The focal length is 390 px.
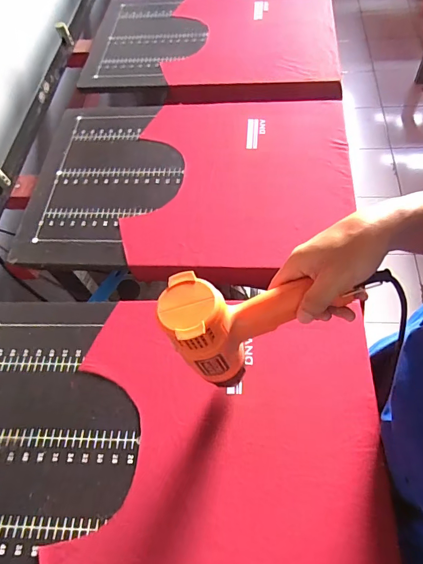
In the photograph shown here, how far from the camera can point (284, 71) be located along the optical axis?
85.8 cm

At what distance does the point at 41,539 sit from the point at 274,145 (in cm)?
72.2

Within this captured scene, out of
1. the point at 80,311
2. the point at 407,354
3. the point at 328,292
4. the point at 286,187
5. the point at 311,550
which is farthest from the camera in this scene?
the point at 286,187

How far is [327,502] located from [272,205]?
1.531ft

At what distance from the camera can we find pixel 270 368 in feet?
1.81

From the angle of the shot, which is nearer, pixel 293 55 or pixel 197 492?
pixel 197 492

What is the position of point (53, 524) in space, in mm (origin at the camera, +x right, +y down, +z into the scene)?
(-190, 292, 495)

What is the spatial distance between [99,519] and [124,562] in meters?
0.06

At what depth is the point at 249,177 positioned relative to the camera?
737mm

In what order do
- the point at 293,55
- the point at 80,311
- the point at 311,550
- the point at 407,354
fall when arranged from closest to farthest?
the point at 407,354, the point at 311,550, the point at 80,311, the point at 293,55

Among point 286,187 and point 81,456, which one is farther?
point 286,187

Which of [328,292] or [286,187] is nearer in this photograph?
[328,292]

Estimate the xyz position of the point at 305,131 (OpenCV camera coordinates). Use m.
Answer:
(0.192, -0.307, 0.765)

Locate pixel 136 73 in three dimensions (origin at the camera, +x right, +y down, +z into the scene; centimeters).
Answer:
(-17.7, -50.5, 91.9)

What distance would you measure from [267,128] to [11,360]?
0.63m

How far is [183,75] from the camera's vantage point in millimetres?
905

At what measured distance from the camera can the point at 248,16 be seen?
991 millimetres

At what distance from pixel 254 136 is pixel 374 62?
2.16 m

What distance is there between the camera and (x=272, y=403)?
529 mm

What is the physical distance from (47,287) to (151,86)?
1.703 ft

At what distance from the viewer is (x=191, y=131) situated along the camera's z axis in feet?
2.60

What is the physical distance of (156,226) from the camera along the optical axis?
2.248 ft

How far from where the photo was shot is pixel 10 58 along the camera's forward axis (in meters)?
1.34
